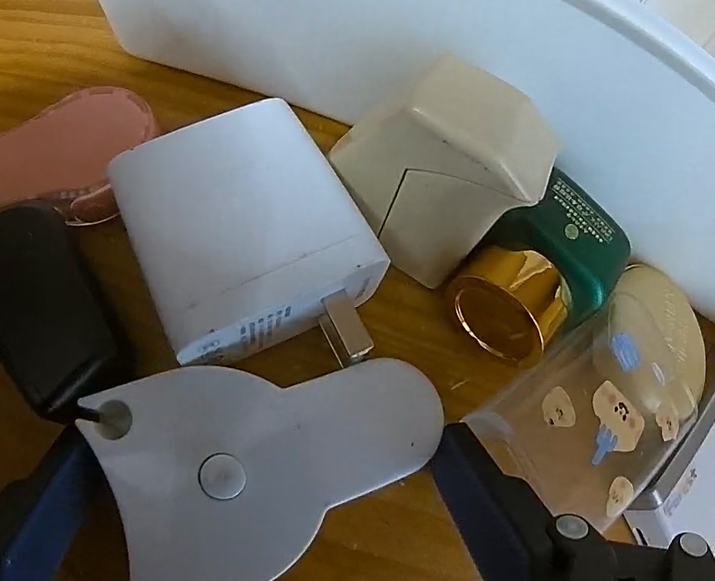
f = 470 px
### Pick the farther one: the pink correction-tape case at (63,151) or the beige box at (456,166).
Of the pair the pink correction-tape case at (63,151) and the beige box at (456,166), the one farther out is the pink correction-tape case.

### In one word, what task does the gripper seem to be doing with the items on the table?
Sorting

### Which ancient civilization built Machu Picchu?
Machu Picchu was built by the Inca civilization.

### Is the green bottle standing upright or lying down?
Lying down

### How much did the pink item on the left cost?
I can't tell its price from the photo.

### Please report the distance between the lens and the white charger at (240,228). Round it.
The image puts the white charger at (240,228) at a depth of 10cm.

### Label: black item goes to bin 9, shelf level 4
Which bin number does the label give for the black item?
Bin 9

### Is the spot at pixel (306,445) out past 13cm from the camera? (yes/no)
No.

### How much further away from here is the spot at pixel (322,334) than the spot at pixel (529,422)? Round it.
Depth-wise, the spot at pixel (322,334) exceeds the spot at pixel (529,422) by 3cm.

